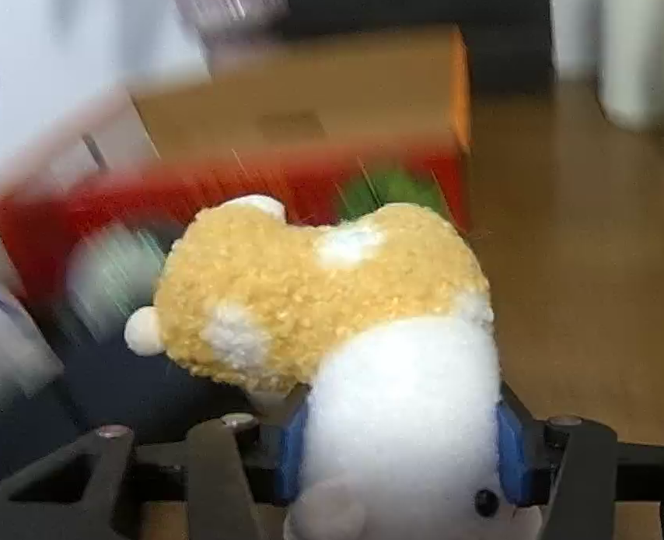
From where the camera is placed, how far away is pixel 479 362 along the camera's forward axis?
0.378 ft

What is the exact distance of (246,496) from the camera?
0.074 m

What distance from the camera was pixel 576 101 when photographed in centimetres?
46.7

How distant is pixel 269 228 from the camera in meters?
0.154

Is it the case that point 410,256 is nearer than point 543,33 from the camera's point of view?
Yes

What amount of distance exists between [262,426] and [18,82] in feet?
3.319

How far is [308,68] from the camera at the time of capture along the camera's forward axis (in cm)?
48.1

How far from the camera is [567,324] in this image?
24.4cm

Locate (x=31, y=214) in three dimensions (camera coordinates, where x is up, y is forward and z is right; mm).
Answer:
(35, 349, -202)

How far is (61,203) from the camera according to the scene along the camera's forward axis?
337 mm

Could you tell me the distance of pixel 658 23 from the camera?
1.191 feet

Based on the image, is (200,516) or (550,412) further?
(550,412)

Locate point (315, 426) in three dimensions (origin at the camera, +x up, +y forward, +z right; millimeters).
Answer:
(-31, 111, -4)

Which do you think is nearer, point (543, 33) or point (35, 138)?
point (543, 33)

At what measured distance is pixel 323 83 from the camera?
0.485 m

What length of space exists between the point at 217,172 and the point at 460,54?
7.70 inches

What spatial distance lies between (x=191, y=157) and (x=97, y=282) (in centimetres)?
27.2

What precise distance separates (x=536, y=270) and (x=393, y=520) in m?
0.212

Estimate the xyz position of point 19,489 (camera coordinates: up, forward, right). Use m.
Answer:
(-0.032, 0.072, -0.047)

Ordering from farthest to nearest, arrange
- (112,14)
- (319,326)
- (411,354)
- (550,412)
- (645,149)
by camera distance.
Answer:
(112,14) → (645,149) → (550,412) → (319,326) → (411,354)

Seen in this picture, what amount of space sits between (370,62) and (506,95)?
131 mm

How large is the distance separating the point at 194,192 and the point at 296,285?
18.6 centimetres

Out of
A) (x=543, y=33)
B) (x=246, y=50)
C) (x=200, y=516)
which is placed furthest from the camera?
(x=246, y=50)
